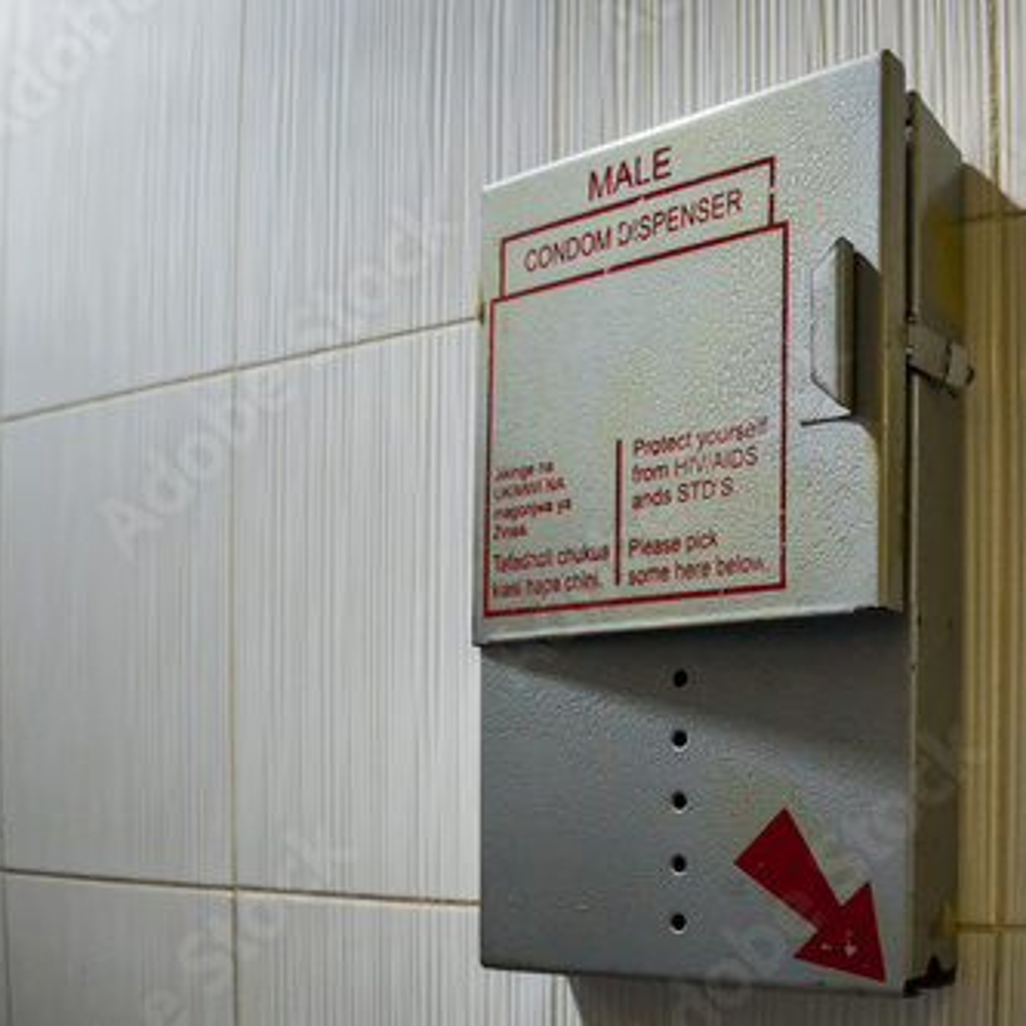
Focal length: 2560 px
Q1. Okay, and how long is the white wall tile located at (984,574)?
[A] 30.1 cm [B] 15.5 cm
A1. [A]

Q2. What is the length of the wall-mounted dispenser at its widest or tallest, whichever is longer?
[A] 72.0 cm [B] 38.1 cm
A2. [B]

Q3. Looking at this picture, how long is the warning label located at (639,417)?
[A] 9.3 cm [B] 20.3 cm [C] 44.2 cm [D] 96.4 cm
A3. [B]

Q4. Give an estimate of the distance between the wall-mounted dispenser located at (725,543) and the red arrow located at (814,901).
[A] 15.7 cm [B] 23.4 cm
A4. [A]

Q5. Width of the red arrow please.
[A] 4.4 cm [B] 9.4 cm
A5. [A]

Q6. narrower than 6.7 cm, the warning label located at (639,417)?
[A] No [B] Yes
A6. [A]

